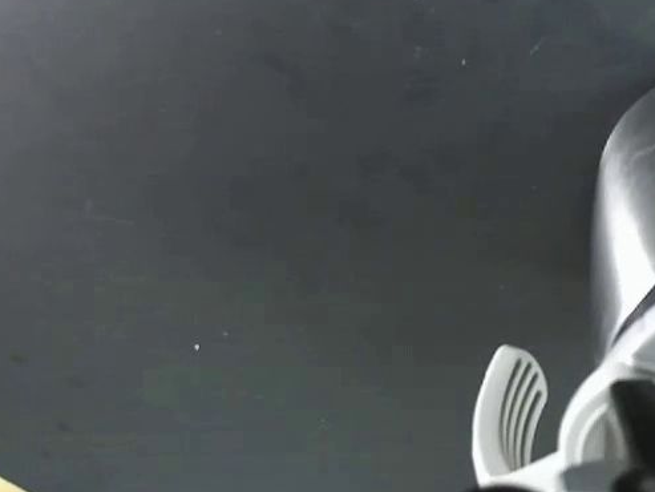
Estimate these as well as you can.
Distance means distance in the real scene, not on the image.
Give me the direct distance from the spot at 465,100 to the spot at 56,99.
7.1 inches
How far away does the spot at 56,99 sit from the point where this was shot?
17.9 inches
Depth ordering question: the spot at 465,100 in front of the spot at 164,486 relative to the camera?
yes
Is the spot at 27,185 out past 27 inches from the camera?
no
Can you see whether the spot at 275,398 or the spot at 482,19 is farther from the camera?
the spot at 275,398
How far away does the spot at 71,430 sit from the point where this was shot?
20.1 inches
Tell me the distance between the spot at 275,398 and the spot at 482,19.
8.0 inches
